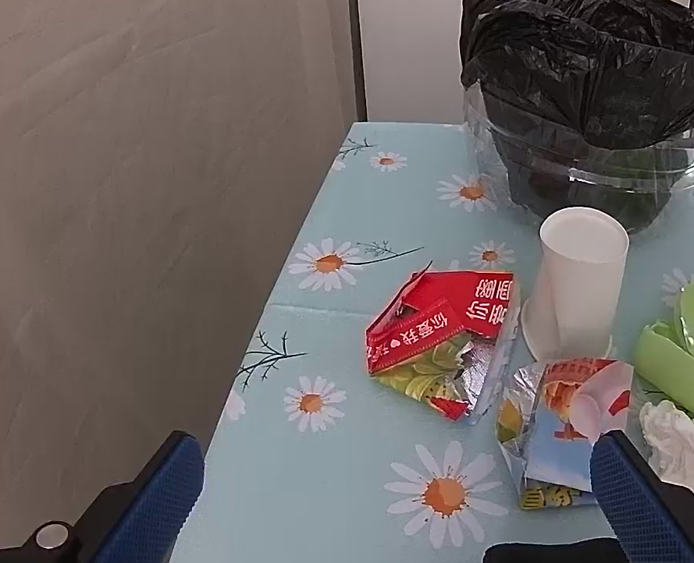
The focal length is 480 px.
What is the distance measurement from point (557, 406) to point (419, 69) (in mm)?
1351

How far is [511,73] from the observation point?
0.919ft

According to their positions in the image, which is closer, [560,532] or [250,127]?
[560,532]

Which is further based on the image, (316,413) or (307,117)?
(307,117)

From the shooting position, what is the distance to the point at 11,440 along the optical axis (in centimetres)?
33.0

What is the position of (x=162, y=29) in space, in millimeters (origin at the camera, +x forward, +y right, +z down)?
(495, -229, -304)

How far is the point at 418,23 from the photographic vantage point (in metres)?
1.270

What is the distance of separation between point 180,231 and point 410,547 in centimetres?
49.5

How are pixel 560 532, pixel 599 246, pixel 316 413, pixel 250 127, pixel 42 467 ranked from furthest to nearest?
pixel 250 127, pixel 42 467, pixel 316 413, pixel 599 246, pixel 560 532

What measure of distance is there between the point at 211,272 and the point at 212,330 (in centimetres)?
8.7

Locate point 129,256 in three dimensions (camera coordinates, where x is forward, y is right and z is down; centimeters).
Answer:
(50.4, -24.5, -2.9)

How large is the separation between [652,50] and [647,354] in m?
0.191

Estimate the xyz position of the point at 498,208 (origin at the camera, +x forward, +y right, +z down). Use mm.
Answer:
(423, 138, -68)

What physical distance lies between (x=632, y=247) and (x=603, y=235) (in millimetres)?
152

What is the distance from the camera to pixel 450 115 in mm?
1459

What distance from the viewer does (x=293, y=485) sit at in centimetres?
26.2

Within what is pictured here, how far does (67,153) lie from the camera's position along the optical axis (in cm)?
39.0

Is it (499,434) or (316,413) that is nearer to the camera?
(499,434)

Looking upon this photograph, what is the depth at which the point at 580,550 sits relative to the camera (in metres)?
0.175

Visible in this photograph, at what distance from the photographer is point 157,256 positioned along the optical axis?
1.823 ft

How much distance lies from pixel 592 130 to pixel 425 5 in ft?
3.864

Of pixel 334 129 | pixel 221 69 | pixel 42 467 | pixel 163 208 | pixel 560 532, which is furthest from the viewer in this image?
pixel 334 129

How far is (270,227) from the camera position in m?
0.880
